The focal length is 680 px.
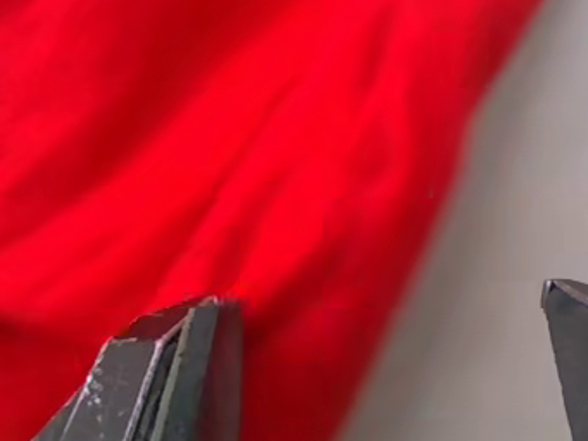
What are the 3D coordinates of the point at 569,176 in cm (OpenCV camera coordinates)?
(5.1, -0.8, 12.3)

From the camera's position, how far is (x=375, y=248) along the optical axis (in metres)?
0.10

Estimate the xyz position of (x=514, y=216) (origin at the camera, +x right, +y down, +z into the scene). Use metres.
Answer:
(0.038, -0.001, 0.117)

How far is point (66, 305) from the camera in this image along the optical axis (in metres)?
0.10

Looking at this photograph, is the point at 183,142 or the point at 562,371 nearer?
the point at 562,371

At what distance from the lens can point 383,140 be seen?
10.1 cm

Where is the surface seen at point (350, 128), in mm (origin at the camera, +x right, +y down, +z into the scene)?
(9, -14, 103)

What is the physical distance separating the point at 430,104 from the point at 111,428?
0.07 m

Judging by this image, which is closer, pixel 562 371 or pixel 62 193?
pixel 562 371

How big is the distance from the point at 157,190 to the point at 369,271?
3.7 centimetres

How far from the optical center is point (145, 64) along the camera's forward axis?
117 millimetres

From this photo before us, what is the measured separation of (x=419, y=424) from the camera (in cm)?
9.9

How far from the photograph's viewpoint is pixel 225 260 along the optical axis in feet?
0.32

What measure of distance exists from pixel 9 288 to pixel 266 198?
40 mm

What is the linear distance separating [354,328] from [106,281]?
1.50 inches

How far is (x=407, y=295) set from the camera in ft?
0.35

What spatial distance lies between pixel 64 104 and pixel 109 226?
0.02m

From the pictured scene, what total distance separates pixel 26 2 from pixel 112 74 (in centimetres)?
2.0

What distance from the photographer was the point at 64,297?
10.0 centimetres

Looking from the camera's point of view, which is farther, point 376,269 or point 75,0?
point 75,0

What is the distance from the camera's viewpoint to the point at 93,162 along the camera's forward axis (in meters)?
0.11
